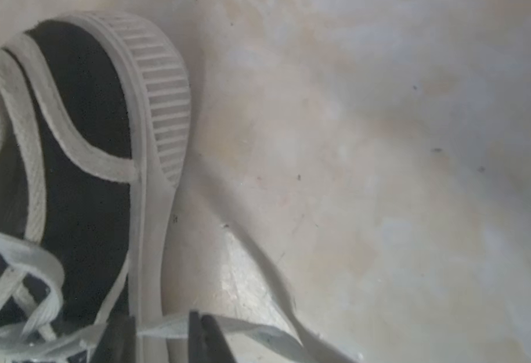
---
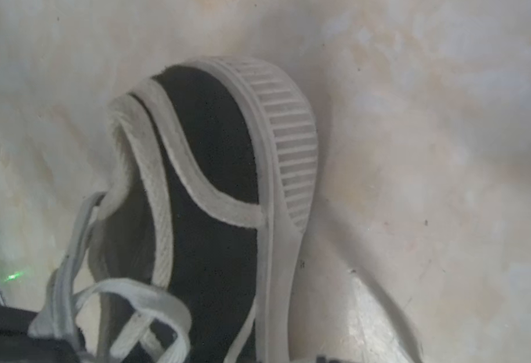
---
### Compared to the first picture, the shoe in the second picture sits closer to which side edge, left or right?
Right.

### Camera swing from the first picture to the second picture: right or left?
Left.

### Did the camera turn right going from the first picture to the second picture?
No.

